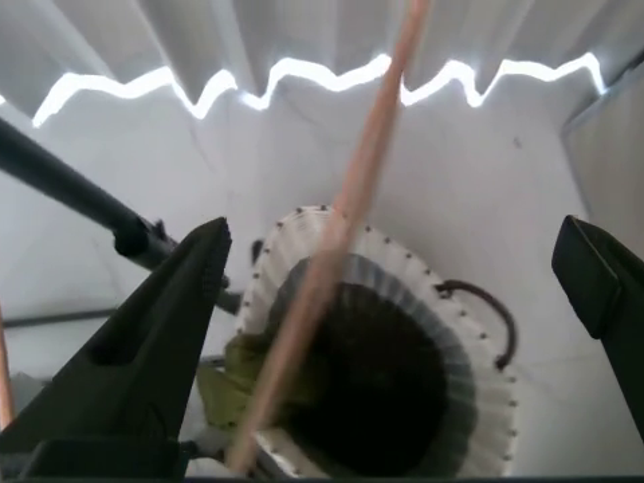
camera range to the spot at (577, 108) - 116 centimeters
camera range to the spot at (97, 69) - 108 centimeters
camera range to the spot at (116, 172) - 114 centimeters
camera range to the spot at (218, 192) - 112 centimeters
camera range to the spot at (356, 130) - 116 centimeters
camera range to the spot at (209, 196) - 112 centimeters
